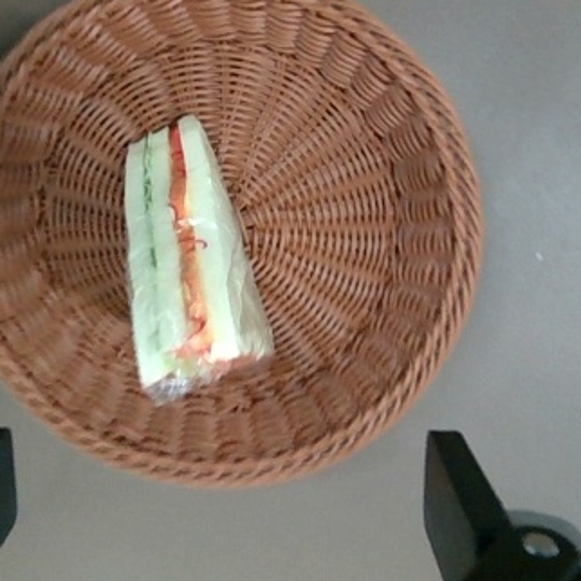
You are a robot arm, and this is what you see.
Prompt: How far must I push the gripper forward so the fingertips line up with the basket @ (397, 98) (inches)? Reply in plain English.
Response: Projected onto the approach axis, the distance from the fingertips to the basket @ (397, 98) comes to 9.4 inches.

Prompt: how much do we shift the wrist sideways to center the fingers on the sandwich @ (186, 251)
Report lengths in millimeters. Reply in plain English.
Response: The left/right displacement of the sandwich @ (186, 251) relative to the tool tip is 32 millimeters to the left.

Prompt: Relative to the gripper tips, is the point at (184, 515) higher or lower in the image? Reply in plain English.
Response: The point at (184, 515) is lower in the image.

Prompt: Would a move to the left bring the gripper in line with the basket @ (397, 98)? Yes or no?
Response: No

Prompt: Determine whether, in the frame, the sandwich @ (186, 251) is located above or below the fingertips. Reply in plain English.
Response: The sandwich @ (186, 251) appears above the fingertips in the frame.

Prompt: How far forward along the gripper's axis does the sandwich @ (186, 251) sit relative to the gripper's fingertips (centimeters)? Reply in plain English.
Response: For the fingertips to be even with the sandwich @ (186, 251), the arm must advance 18.9 centimeters.

